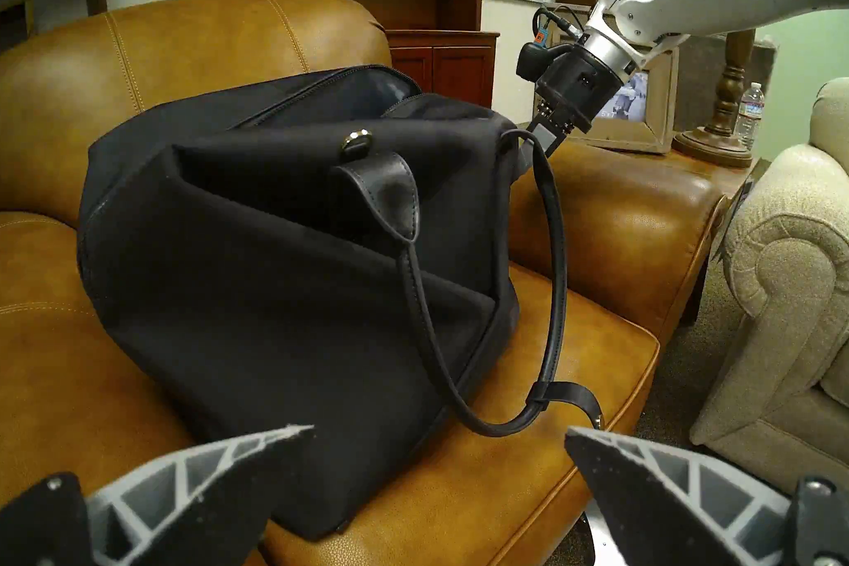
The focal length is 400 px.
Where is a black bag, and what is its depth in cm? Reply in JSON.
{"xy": [250, 222], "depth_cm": 19.6}
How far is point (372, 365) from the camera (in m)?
0.28
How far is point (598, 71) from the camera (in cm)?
40.3
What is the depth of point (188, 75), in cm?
53.4
